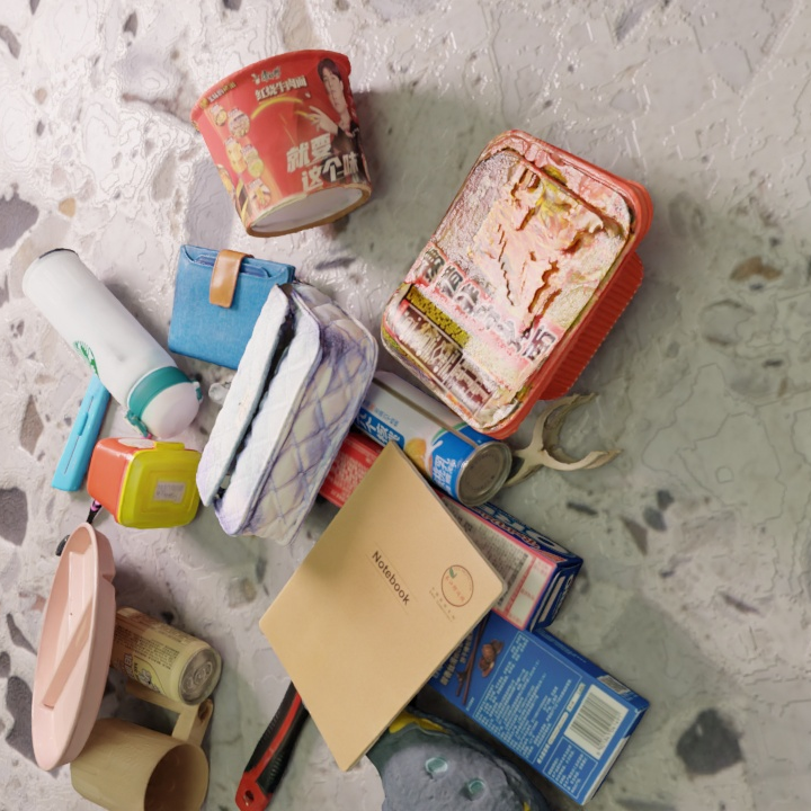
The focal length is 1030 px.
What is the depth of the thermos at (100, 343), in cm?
98.6
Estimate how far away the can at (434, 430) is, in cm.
78.2
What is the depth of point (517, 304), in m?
0.680
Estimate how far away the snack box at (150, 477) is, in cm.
95.5
